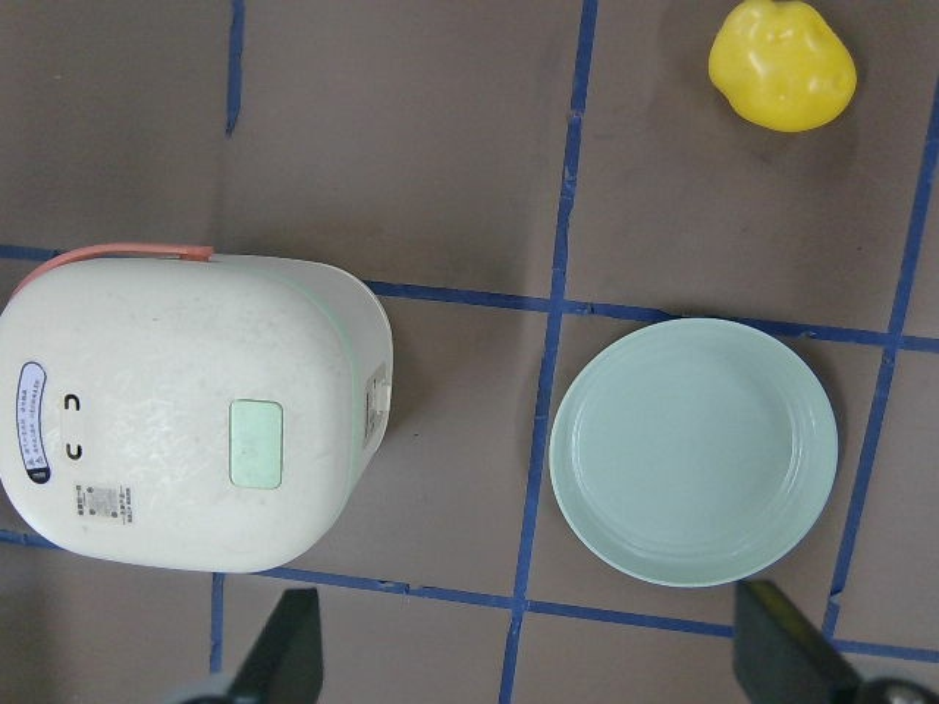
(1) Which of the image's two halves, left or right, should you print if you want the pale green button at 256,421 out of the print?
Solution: Right.
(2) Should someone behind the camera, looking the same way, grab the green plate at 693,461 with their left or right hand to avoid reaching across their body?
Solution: Right.
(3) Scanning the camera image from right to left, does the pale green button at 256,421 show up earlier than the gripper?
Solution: No.
